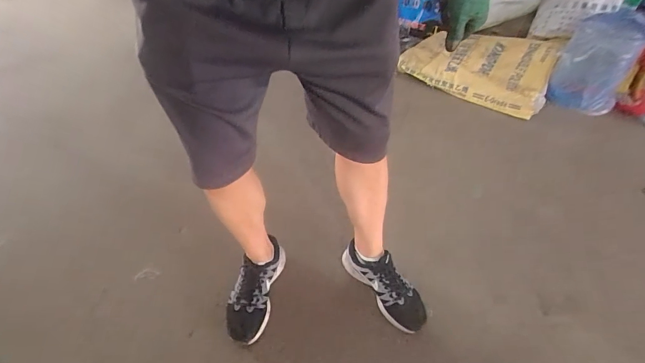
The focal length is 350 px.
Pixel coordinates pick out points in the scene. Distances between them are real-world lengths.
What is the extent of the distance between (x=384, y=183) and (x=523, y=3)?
5.021ft

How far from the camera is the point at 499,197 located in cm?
147.2

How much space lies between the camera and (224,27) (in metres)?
0.506

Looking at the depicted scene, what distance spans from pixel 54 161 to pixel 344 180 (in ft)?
7.028

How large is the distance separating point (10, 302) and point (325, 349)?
34.05 inches

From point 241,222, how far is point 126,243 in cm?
57.5

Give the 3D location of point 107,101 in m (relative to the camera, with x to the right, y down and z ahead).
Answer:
(-1.481, -0.548, 2.425)

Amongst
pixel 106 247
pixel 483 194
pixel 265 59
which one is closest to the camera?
pixel 265 59

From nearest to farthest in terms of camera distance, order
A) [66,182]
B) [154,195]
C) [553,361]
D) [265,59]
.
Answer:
1. [265,59]
2. [553,361]
3. [154,195]
4. [66,182]

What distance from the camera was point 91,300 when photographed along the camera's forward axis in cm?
100.6

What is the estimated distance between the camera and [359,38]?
1.780ft

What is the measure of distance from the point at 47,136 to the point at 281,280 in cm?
205.9

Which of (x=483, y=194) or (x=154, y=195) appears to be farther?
(x=483, y=194)

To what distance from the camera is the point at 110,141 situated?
233.7 centimetres

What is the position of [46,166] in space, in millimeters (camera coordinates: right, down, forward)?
(-1650, -88, 2105)

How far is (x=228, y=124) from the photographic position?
59.8 cm

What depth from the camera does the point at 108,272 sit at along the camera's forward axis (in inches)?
41.87

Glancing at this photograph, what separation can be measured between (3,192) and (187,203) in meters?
1.576

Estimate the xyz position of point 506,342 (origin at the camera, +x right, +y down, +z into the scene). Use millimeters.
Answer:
(481, 422, 922)

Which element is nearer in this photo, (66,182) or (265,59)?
(265,59)

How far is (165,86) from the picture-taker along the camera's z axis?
1.672 ft

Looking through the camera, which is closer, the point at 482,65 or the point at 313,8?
the point at 313,8

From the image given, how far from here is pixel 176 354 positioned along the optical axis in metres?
0.885
